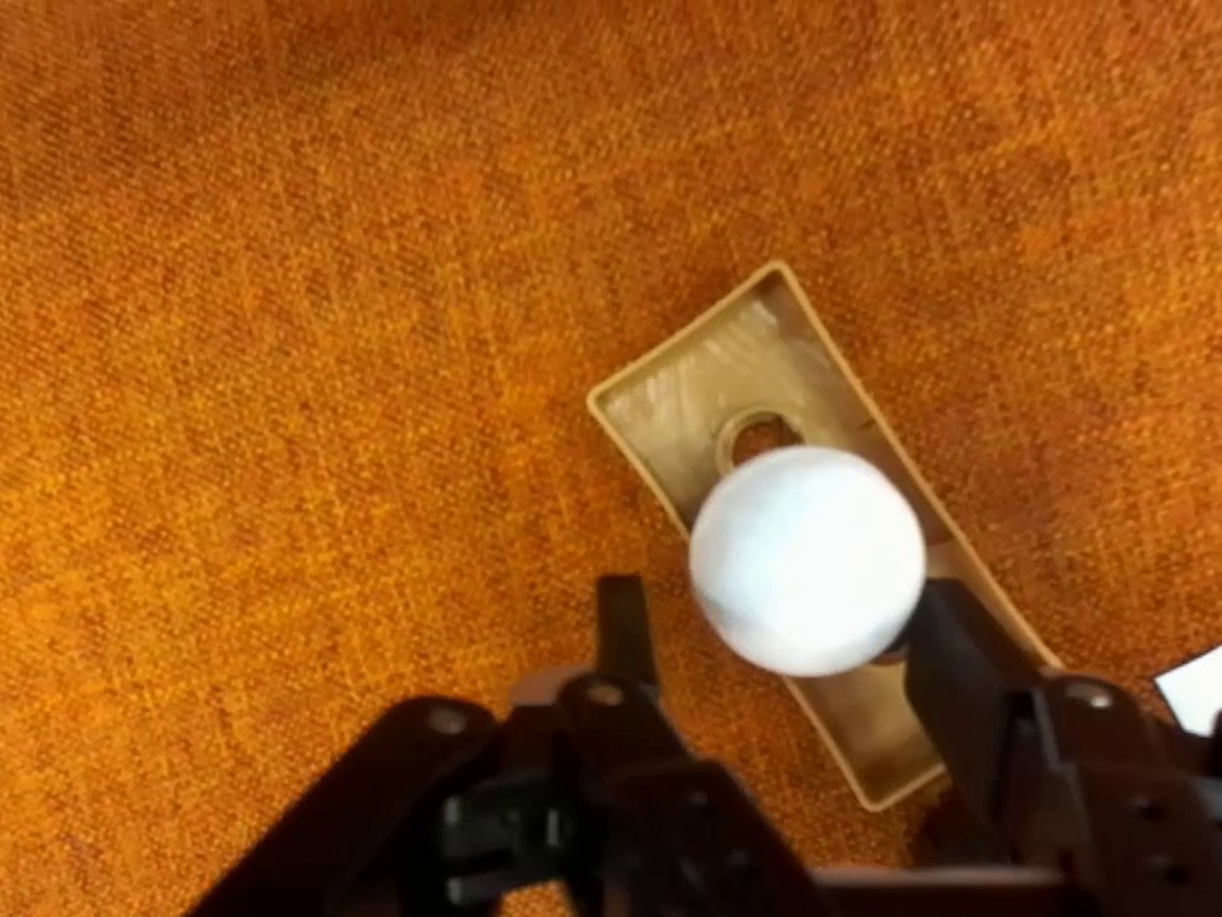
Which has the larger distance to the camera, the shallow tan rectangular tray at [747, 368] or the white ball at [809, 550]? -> It would be the shallow tan rectangular tray.
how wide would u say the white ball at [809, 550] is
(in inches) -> Close to 1.4 inches.
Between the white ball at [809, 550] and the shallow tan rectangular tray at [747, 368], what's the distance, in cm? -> I'd say 4.5 centimeters.
